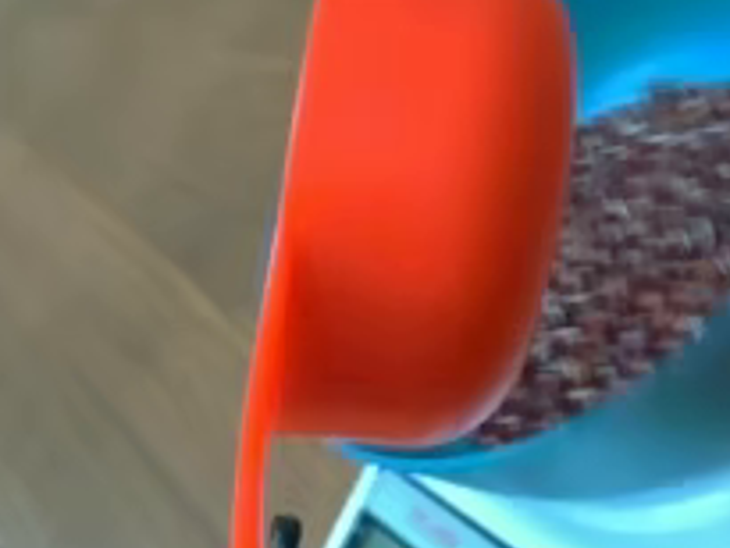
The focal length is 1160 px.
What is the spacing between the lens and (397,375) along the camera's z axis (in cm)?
13.3

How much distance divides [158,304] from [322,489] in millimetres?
188

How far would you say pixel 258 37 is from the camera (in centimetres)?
64.4

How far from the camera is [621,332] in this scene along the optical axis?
28.3cm

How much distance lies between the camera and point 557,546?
12.08 inches

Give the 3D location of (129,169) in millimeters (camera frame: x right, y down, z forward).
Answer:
(-139, -61, 675)

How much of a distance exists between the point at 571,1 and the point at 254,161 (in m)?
0.27

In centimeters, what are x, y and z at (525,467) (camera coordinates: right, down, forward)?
(3.1, 3.9, 23.1)

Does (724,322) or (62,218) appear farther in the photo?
(62,218)

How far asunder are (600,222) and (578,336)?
0.04 metres

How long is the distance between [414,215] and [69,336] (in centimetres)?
52.3

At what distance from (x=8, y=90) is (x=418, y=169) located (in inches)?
33.21

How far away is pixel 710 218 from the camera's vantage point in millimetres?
289

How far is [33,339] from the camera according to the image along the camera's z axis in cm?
65.1

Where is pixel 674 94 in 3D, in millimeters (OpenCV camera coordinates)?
(85, -49, 329)

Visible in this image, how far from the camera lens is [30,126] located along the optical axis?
2.743ft

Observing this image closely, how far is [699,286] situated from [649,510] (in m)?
0.05

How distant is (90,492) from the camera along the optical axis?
52.6 centimetres

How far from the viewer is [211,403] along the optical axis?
0.50 m
